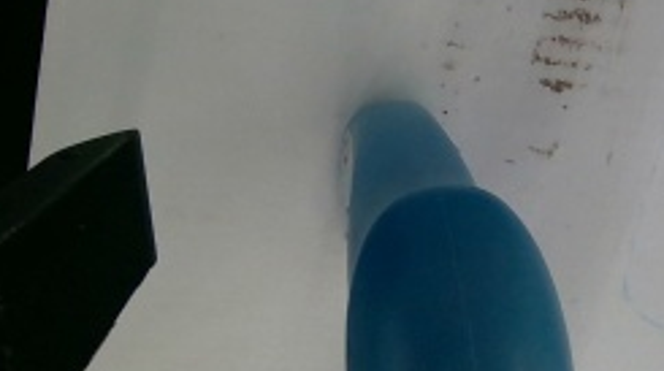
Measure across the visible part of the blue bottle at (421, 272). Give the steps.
Actual size ≈ 4.5 cm
Edge pixels: (352, 273), (547, 271)
Size in the image = √((547 − 352)² + (273 − 271)²) = 195 px
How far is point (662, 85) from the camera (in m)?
0.293
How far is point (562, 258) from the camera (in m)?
0.305
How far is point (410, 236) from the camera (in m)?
0.134
